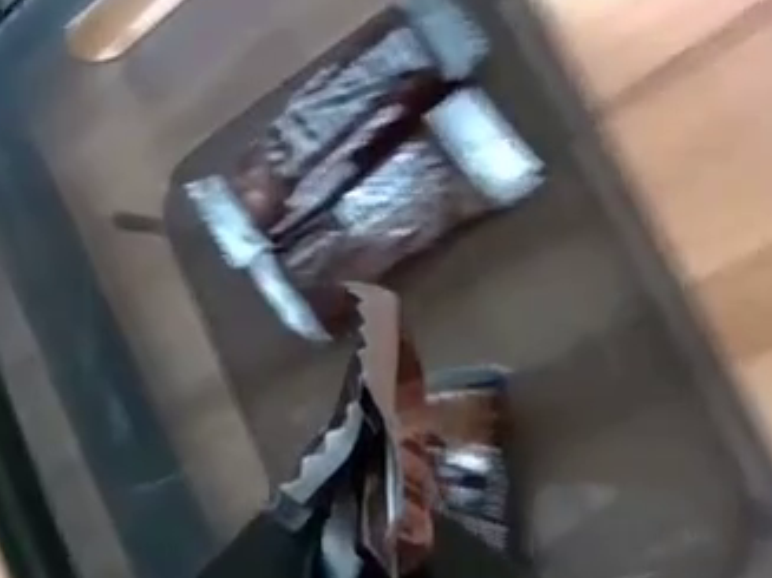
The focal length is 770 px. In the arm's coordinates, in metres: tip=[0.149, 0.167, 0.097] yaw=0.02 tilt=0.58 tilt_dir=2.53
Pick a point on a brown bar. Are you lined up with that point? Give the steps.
Brown bar: at (388, 458)
Going straight down, the gripper lands at: (498, 452)
Error right in the image ≈ 0.013 m (measured in the arm's xy plane; from this camera angle, the point appears left of the landing spot)
Error up in the image ≈ 0.011 m
Image right, in the arm's axes = (cos(yaw), sin(yaw)) = (cos(0.02), sin(0.02)) = (1.000, 0.020)
Image up, in the arm's axes = (-sin(yaw), cos(yaw)) = (-0.020, 1.000)
Move = error right * image right + error up * image up = 0.013 * (1.000, 0.020) + 0.011 * (-0.020, 1.000) = (0.013, 0.011) m
Target = tip + move = (0.149, 0.167) + (0.013, 0.011) = (0.162, 0.178) m
Distance to move = sqrt(0.013^2 + 0.011^2) = 0.017 m
Lined up (within 0.02 m)? 0.017 < 0.02, so yes
